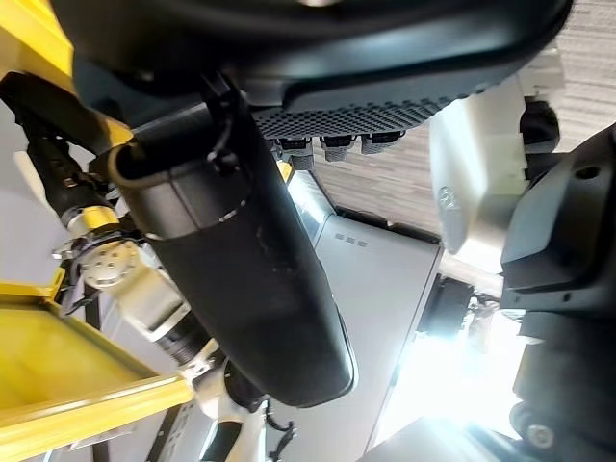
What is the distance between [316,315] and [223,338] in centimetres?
2.8

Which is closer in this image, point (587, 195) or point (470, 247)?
point (587, 195)

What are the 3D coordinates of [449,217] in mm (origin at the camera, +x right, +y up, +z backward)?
(108, 17, -231)

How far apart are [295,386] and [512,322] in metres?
0.122

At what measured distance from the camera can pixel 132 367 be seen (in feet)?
1.725

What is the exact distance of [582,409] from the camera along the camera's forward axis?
4.32 inches

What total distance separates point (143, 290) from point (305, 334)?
310 millimetres

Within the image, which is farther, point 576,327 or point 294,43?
point 576,327

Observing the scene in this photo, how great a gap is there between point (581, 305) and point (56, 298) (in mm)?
848

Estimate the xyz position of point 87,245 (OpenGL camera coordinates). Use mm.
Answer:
(-261, -9, -340)

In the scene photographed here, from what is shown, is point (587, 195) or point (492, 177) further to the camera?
point (492, 177)

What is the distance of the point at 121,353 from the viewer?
54.2 centimetres

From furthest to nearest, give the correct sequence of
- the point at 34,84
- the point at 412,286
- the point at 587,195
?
the point at 412,286 > the point at 34,84 > the point at 587,195

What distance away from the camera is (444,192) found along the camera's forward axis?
239 mm

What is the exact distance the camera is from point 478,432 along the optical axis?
131 millimetres

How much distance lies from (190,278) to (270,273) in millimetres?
20

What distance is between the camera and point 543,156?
20.8 cm

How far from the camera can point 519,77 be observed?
8.51 inches

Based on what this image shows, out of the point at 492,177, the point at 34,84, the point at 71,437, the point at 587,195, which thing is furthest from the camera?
the point at 71,437

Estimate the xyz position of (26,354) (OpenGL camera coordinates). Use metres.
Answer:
(-0.435, -0.178, -0.439)

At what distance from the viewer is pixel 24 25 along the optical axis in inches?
7.19

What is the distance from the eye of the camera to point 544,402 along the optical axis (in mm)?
124

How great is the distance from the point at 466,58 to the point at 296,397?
98mm
